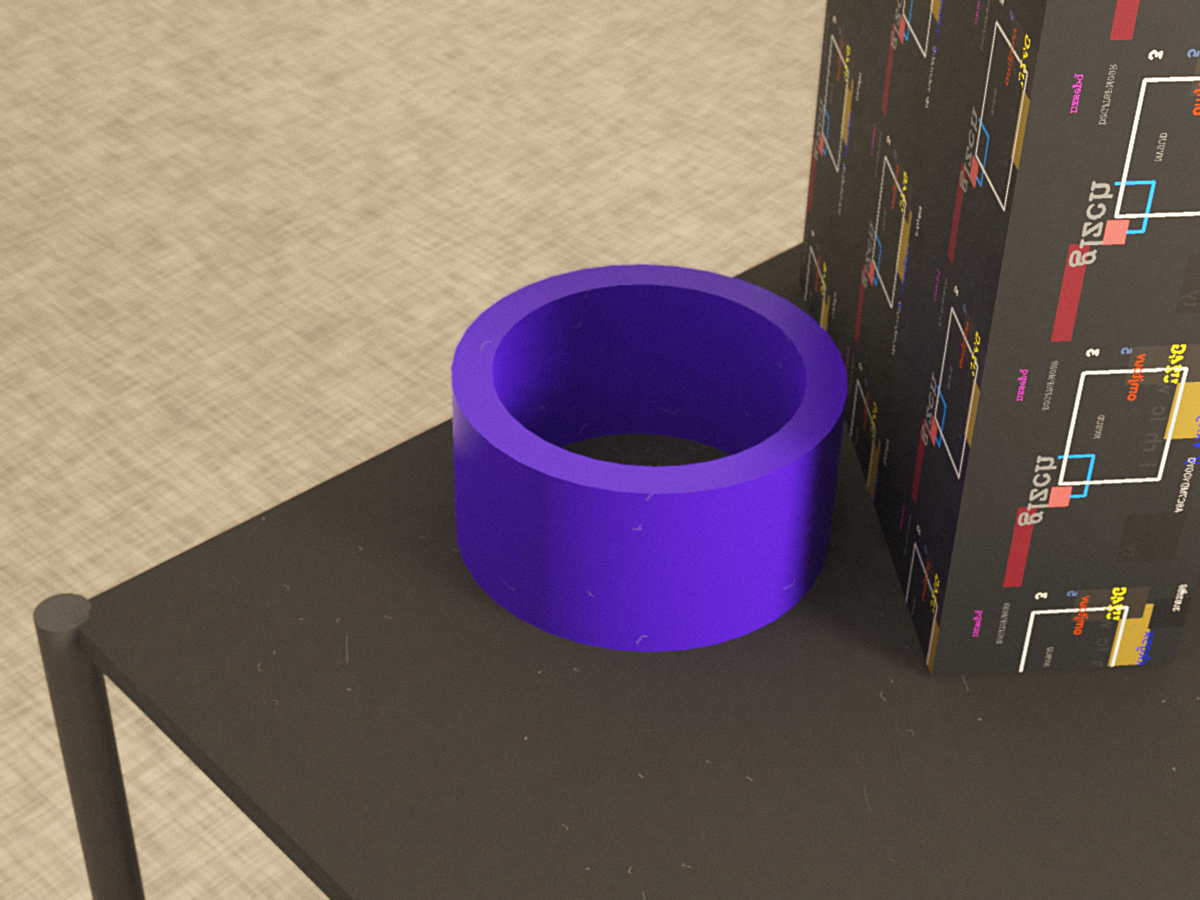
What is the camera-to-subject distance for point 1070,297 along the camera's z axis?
395 millimetres

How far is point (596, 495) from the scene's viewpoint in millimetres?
437

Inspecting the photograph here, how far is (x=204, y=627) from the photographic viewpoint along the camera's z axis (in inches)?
18.37

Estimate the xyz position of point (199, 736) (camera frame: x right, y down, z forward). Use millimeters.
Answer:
(-90, 64, 438)

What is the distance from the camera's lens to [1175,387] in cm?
41.2

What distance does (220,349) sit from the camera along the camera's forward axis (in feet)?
3.628

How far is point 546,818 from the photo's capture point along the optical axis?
0.421m

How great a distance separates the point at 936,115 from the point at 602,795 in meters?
0.166

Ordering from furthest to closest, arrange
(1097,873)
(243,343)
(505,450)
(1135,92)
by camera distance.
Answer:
(243,343), (505,450), (1097,873), (1135,92)

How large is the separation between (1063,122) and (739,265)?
0.820 metres

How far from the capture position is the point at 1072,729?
1.463 feet

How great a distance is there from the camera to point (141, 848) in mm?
816

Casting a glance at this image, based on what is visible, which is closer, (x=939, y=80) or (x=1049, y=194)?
(x=1049, y=194)

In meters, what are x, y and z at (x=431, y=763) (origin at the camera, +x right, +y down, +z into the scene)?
(-0.037, 0.069, 0.433)

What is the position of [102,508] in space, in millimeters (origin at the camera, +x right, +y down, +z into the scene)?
(-252, 30, 992)

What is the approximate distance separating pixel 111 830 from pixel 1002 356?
0.263 metres

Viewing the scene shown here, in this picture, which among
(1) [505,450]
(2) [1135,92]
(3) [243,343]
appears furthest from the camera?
(3) [243,343]

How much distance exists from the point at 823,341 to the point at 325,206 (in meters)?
0.794

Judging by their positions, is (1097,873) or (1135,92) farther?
(1097,873)

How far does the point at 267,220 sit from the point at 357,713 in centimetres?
81.4

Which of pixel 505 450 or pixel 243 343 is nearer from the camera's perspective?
pixel 505 450

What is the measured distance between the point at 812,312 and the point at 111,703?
44.7cm

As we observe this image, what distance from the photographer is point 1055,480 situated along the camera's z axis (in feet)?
1.392
